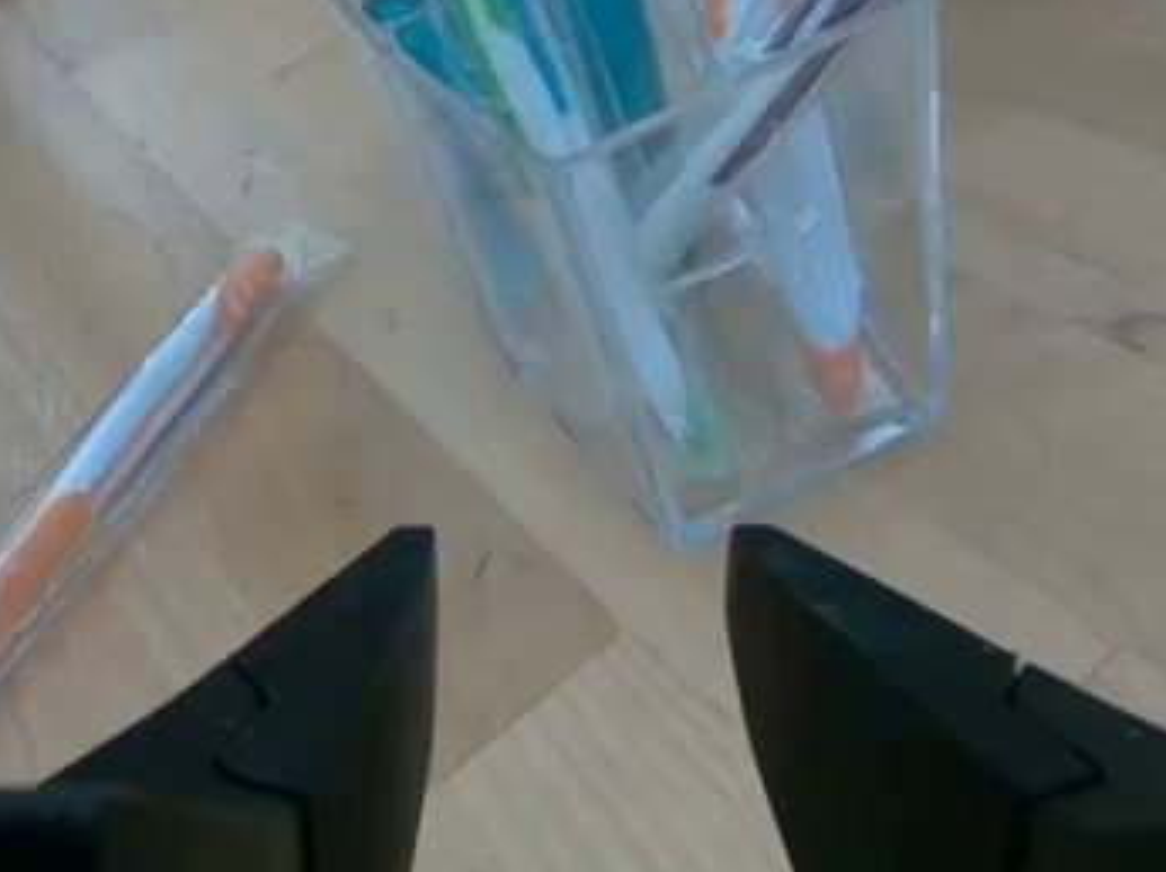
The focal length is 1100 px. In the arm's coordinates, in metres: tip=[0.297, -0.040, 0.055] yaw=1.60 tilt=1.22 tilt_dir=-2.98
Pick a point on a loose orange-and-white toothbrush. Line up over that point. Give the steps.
Loose orange-and-white toothbrush: pixel (82, 518)
Where the gripper would land: (714, 837)
Gap right in the picture ≈ -0.117 m
Gap up in the picture ≈ 0.081 m
Picture right, in the arm's axes = (cos(yaw), sin(yaw)) = (cos(1.60), sin(1.60)) = (-0.029, 1.000)
Picture up, in the arm's axes = (-sin(yaw), cos(yaw)) = (-1.000, -0.029)
Move = gap right × picture right + gap up × picture up = -0.117 × (-0.029, 1.000) + 0.081 × (-1.000, -0.029) = (-0.078, -0.119) m
Target = tip + move = (0.297, -0.040) + (-0.078, -0.119) = (0.219, -0.159) m
Distance to move = √((-0.078)² + (-0.119)²) = 0.142 m
Lined up before the move (within 0.02 m)? 0.142 ≥ 0.02, so no
